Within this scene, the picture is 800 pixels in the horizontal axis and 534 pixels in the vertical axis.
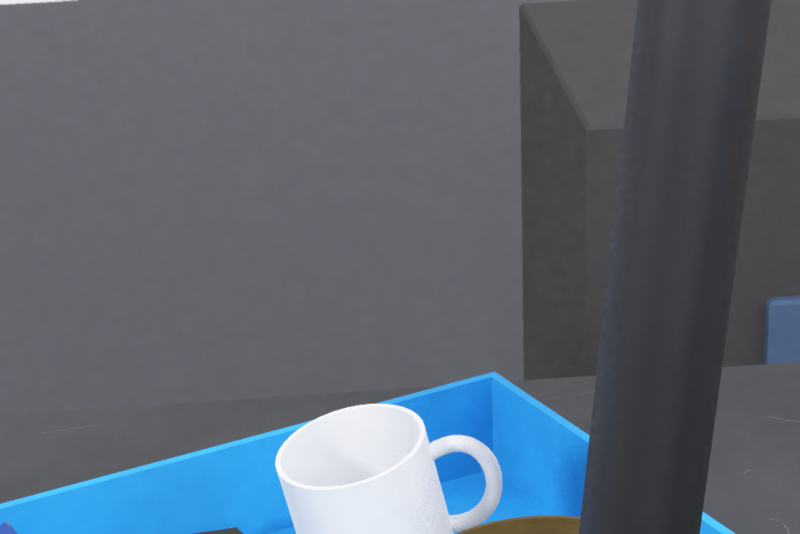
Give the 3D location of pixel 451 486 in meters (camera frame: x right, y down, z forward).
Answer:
(0.036, 0.155, 1.522)

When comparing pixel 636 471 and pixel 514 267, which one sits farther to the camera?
pixel 514 267

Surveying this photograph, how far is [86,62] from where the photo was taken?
4.978 m

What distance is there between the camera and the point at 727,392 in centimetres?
165.8

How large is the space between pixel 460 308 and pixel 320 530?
232.3 centimetres

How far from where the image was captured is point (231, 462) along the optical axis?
56.49 inches

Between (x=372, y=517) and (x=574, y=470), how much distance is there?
24.9 centimetres

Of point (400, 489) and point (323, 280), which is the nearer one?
point (400, 489)

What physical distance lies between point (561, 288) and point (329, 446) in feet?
3.579

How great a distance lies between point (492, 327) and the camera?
11.429ft

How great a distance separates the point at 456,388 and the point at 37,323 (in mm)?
2151

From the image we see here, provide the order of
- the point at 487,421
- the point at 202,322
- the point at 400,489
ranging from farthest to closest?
the point at 202,322 → the point at 487,421 → the point at 400,489

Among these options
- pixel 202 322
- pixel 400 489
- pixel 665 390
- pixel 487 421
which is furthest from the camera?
pixel 202 322

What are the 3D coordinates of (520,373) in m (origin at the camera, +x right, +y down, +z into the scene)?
(0.185, 0.163, 3.316)

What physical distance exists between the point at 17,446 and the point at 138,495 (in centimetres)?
23.4

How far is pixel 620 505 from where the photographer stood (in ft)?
2.952

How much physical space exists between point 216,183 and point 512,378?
1071mm

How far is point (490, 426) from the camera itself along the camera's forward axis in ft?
5.031

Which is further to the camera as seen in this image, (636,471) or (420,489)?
(420,489)

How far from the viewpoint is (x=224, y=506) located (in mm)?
1443

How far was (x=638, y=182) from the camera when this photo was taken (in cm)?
85.3

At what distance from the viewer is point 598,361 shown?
2.943ft

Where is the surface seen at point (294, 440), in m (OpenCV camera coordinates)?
(-0.063, 0.104, 1.289)
